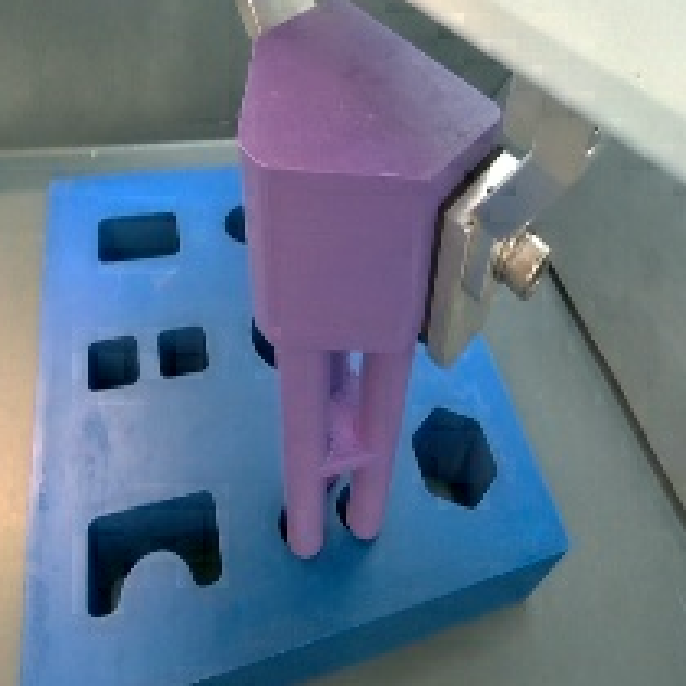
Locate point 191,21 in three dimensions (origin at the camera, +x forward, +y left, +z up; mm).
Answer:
(382, 113, 180)

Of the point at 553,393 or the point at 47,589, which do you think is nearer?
the point at 47,589

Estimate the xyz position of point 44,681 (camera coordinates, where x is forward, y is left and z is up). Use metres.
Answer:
(0.179, 0.106, -0.090)

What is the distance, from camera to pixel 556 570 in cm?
28.1

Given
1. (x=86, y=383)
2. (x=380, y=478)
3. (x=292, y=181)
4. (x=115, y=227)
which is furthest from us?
(x=115, y=227)

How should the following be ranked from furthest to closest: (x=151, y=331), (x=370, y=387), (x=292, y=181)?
(x=151, y=331), (x=370, y=387), (x=292, y=181)

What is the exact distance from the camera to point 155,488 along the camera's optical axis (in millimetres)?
219

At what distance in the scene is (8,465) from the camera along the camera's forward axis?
266 mm

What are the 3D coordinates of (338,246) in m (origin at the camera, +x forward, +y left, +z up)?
(0.115, 0.001, 0.016)

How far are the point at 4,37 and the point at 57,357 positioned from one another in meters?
0.219

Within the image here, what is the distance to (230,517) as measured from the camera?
0.715 feet

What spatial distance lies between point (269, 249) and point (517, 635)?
22.2 centimetres

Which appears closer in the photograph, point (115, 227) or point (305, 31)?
point (305, 31)

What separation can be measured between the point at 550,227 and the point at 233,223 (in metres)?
0.254

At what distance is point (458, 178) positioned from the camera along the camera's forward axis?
112 mm

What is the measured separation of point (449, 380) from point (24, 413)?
0.234m

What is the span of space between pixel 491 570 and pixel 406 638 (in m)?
0.051

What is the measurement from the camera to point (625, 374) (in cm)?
34.6

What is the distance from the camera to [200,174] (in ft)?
1.065

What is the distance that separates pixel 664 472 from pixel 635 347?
0.066 m

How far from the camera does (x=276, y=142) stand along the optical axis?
110 millimetres

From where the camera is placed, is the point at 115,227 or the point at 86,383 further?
the point at 115,227

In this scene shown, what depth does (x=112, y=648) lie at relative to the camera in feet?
0.613
